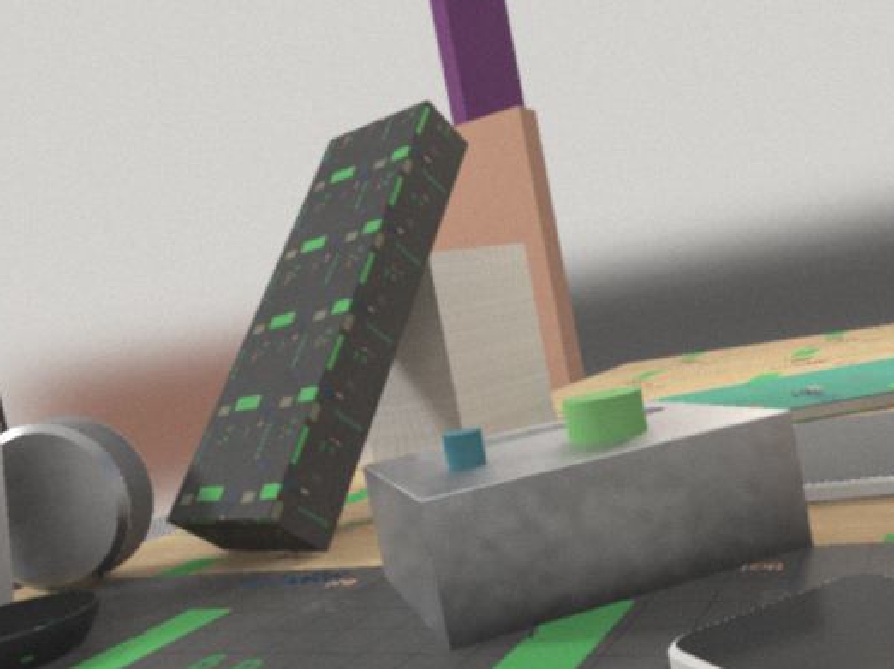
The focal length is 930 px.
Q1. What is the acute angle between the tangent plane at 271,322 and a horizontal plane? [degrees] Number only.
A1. 50

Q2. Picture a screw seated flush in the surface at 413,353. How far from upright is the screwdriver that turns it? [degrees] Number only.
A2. 90

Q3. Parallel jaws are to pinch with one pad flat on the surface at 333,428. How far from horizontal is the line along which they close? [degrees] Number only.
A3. 0

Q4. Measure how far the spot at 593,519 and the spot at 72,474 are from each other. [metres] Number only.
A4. 0.286

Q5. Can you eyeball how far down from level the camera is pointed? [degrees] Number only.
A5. 1

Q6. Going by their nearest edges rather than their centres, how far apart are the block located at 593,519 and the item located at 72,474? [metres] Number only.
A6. 0.151

